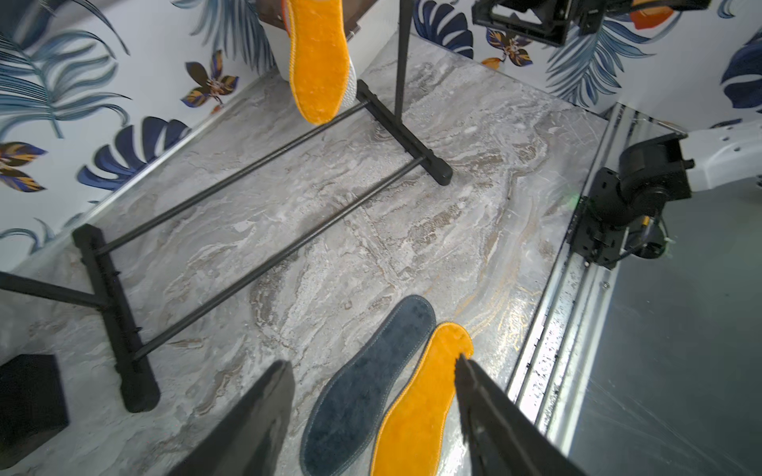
| gap fingertips the orange insole seen at (408, 442) | 33 cm |
